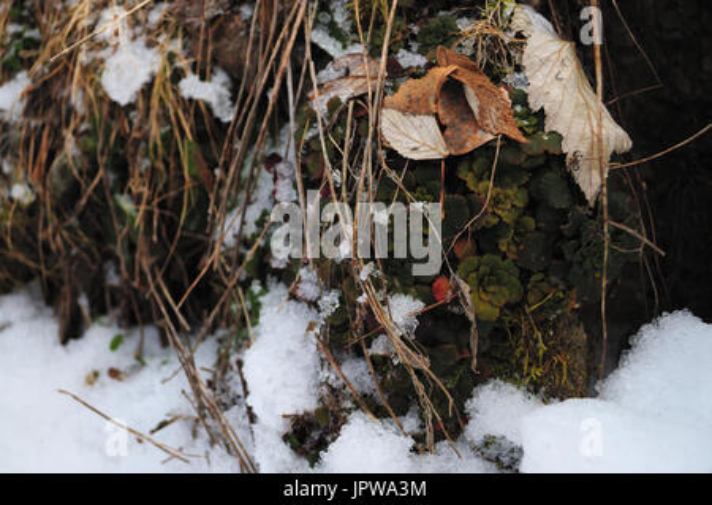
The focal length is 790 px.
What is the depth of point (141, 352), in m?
0.446
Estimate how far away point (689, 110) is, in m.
0.420
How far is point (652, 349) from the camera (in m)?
0.343
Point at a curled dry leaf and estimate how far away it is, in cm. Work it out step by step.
Pixel: (568, 102)
Edges: (522, 7), (600, 189)
Size in the image = sqrt((600 - 522)^2 + (189 - 7)^2) = 198 px
True size ≈ 8.0 cm
Depth = focal length * true size / size in the image = 790 * 8.0 / 198 = 31.9 cm
